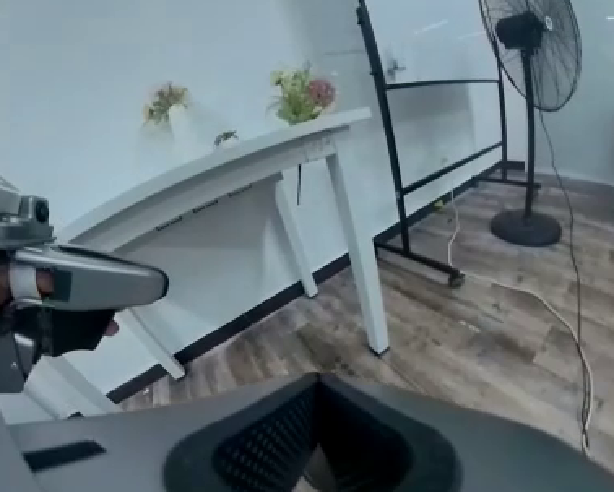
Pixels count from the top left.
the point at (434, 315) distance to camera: 0.86 meters
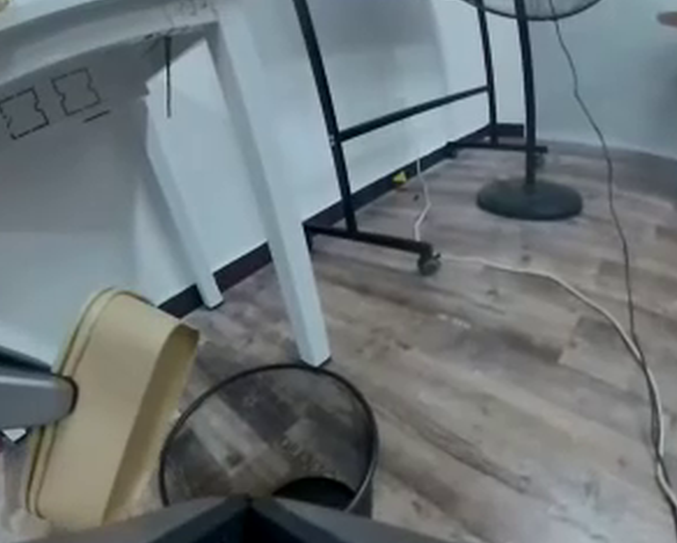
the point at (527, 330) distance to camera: 0.78 meters
